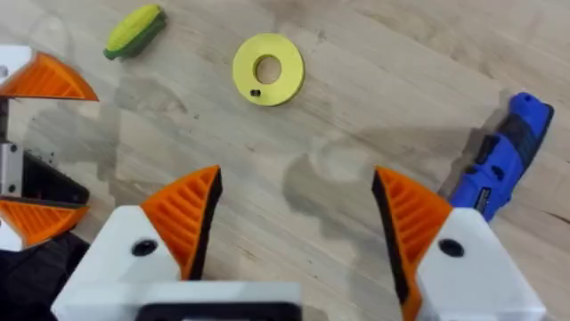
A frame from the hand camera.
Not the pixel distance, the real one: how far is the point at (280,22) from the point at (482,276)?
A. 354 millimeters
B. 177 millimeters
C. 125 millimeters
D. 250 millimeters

A

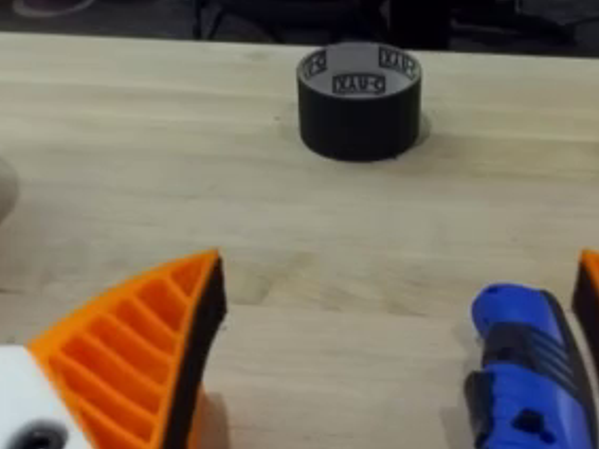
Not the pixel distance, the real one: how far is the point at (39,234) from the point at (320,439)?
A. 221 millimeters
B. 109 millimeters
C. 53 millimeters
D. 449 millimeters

A

